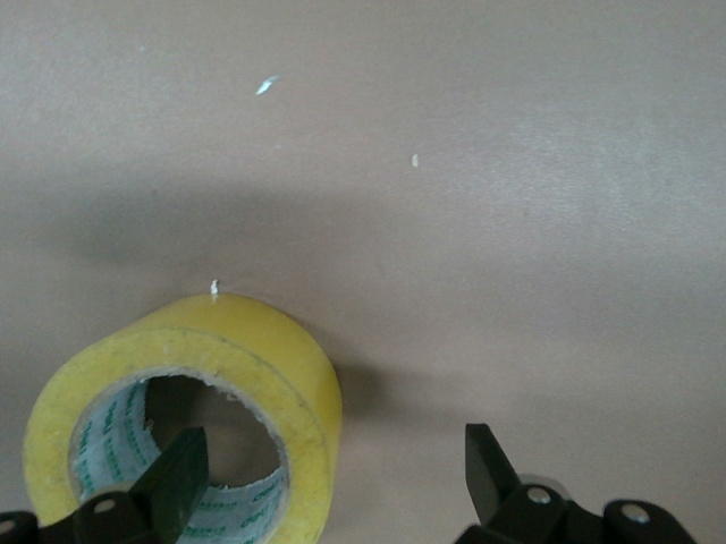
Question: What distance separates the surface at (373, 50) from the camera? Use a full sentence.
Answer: The scene depth at the surface at (373, 50) is 0.164 meters.

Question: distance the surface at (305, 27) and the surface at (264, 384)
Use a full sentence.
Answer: Measured in 3D, the distance from the surface at (305, 27) to the surface at (264, 384) is 0.131 meters.

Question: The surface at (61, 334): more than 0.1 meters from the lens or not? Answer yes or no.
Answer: Yes.

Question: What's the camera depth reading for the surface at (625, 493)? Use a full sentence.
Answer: The distance between the lens and the surface at (625, 493) is 0.196 meters.

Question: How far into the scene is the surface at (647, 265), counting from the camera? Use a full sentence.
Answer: The z-distance from the camera to the surface at (647, 265) is 0.176 meters.

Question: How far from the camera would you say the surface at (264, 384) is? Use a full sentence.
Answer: The surface at (264, 384) lies at roughly 0.147 meters from the camera.

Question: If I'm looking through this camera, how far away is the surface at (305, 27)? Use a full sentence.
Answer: The image puts the surface at (305, 27) at a depth of 0.163 meters.

